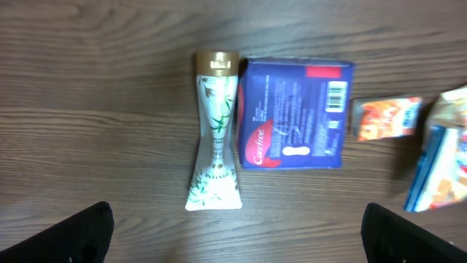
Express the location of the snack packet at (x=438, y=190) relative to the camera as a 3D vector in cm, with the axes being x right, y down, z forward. (25.1, 7.1, 28.8)
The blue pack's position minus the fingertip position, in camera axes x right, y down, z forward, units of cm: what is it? (6.4, -7.7, 15.2)
